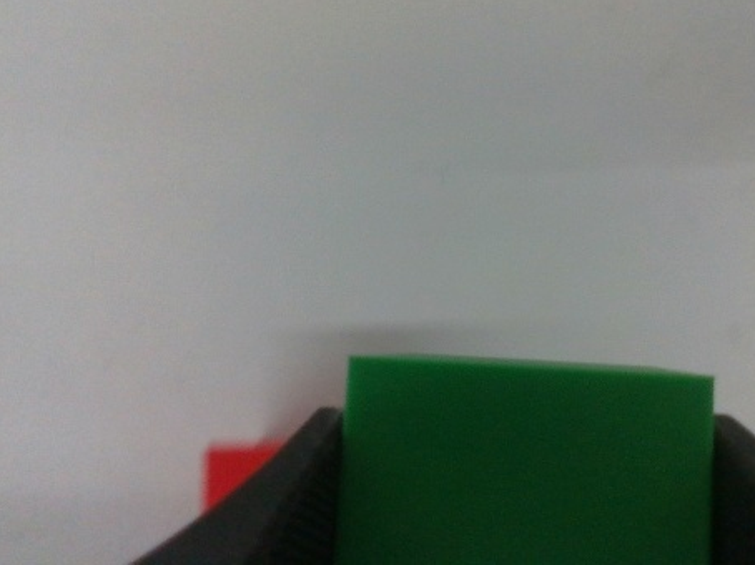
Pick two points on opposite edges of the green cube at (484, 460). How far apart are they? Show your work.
Actual size ≈ 5.1 cm
Opposite edges: (343, 460), (710, 460)
Apparent size = 710 - 343 = 367 px
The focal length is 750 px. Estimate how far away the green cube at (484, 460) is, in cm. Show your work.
Distance from the camera = focal length * actual size / apparent size = 750 * 5.1 / 367 = 10.4 cm
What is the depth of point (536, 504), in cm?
10.3
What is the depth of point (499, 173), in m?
0.32
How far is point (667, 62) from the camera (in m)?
0.33
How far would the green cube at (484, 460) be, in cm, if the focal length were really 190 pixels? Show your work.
Distance from the camera = focal length * actual size / apparent size = 190 * 5.1 / 367 = 2.6 cm
